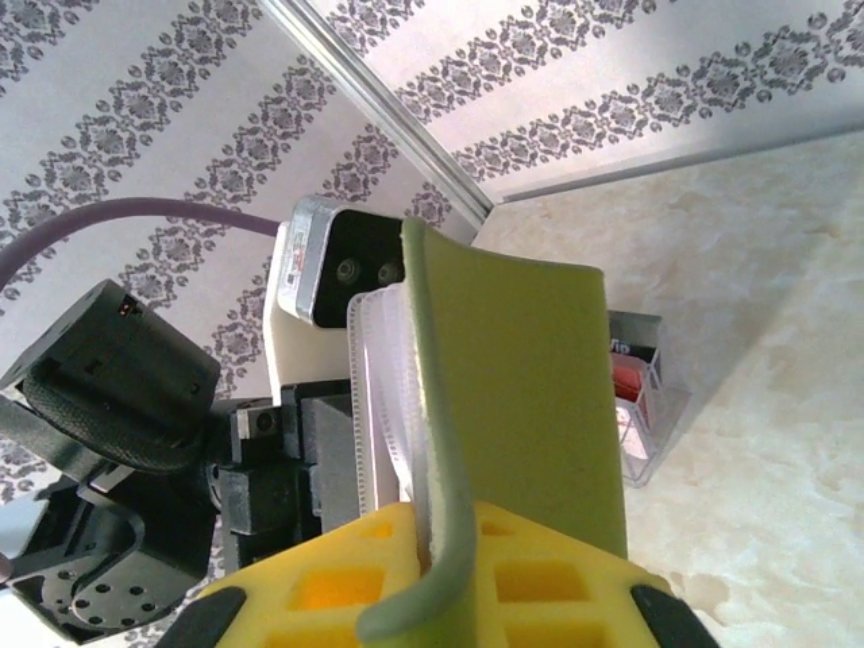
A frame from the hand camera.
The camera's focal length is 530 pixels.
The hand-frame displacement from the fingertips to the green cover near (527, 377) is 0.8 inches right, 0.6 inches up and 1.1 inches forward.
